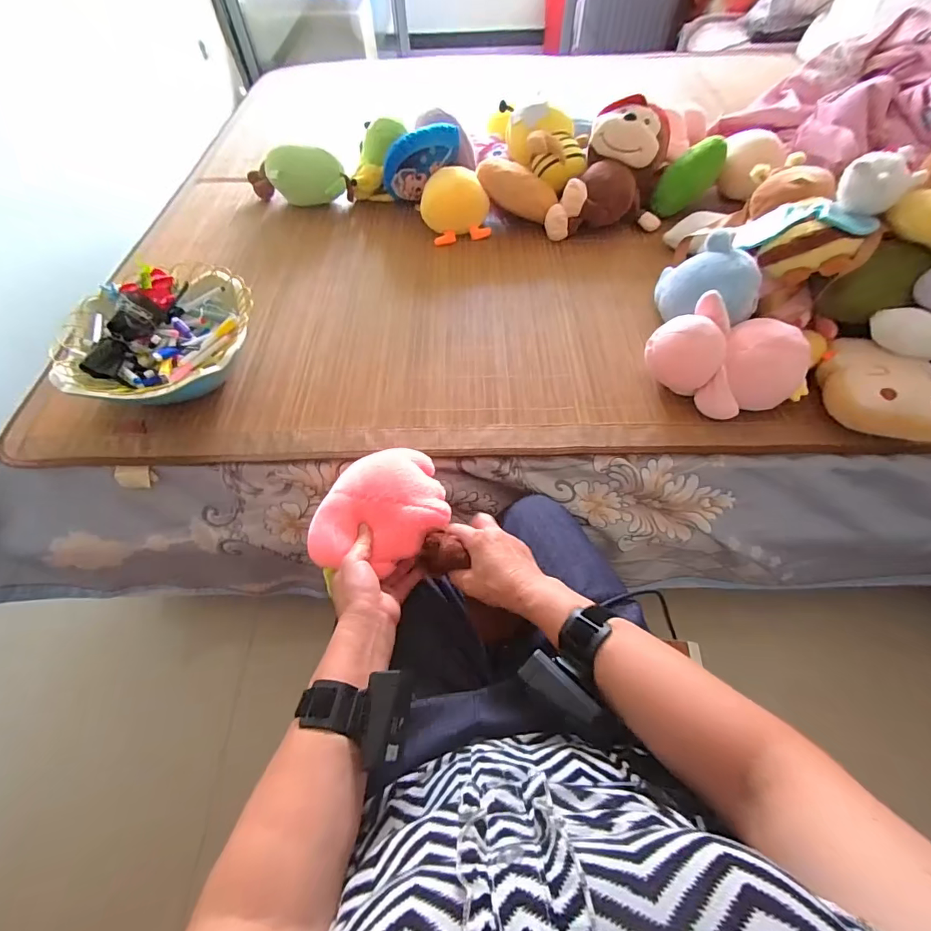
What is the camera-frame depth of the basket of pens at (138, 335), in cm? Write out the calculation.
Edge pixels: (56, 341), (245, 339)
True size across the line of sight ≈ 30.4 cm
Size in pixels = √((245 − 56)² + (341 − 339)²) = 189 px
Focal length ≈ 440 px
Depth = focal length × true size / size in pixels = 440 × 30.4 / 189 = 70.8 cm
